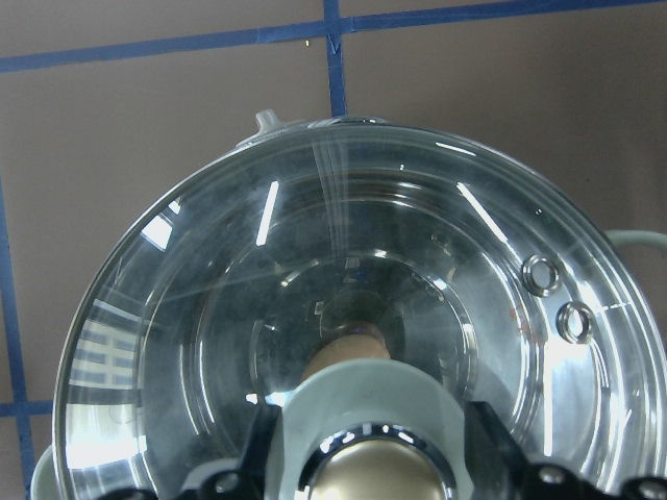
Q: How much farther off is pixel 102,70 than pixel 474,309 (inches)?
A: Taking pixel 474,309 as the reference, pixel 102,70 is farther away by 1.8 inches.
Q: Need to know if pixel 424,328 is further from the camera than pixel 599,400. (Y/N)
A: Y.
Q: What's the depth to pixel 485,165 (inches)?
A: The depth of pixel 485,165 is 7.5 inches.
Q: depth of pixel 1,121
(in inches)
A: The camera depth at pixel 1,121 is 12.7 inches.
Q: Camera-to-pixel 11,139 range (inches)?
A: The z-distance from the camera to pixel 11,139 is 12.7 inches.
